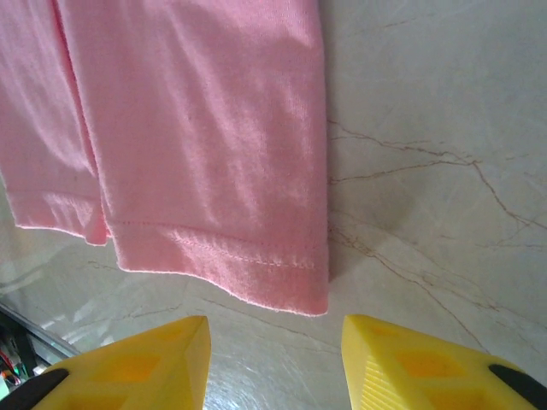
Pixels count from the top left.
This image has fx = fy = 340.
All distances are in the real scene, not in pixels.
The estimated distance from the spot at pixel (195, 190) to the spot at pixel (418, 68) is 84 millimetres.
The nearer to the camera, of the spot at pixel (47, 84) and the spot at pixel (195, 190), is the spot at pixel (195, 190).
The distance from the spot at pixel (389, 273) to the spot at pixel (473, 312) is 23 millimetres.
